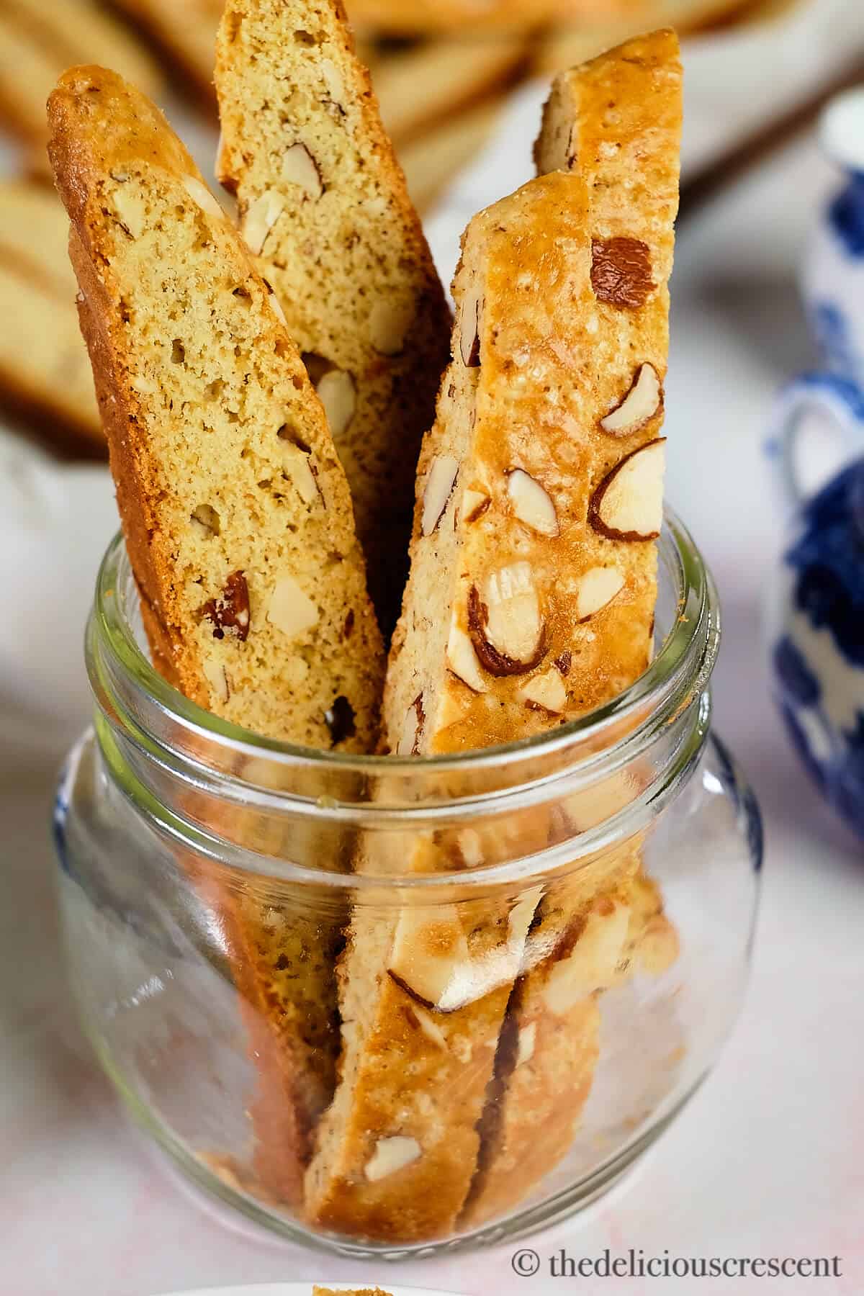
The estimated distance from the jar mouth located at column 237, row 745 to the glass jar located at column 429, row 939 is 33 mm.
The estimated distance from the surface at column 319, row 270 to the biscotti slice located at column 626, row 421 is 46 mm.
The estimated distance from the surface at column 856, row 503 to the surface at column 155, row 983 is 135 mm.
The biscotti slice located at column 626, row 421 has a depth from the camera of 244 mm.
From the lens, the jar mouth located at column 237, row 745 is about 239 mm away.
